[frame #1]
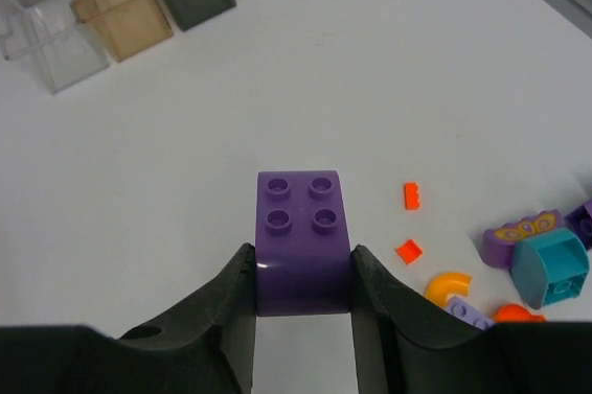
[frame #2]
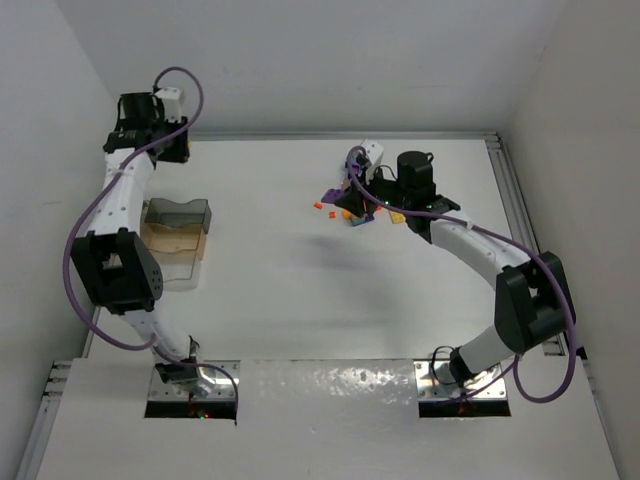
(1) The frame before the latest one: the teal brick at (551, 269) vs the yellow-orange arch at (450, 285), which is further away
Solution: The yellow-orange arch.
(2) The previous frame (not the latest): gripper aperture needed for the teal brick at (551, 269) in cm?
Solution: 5.9 cm.
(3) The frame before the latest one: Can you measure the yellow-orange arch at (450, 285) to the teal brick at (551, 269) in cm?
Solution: 7.5 cm.
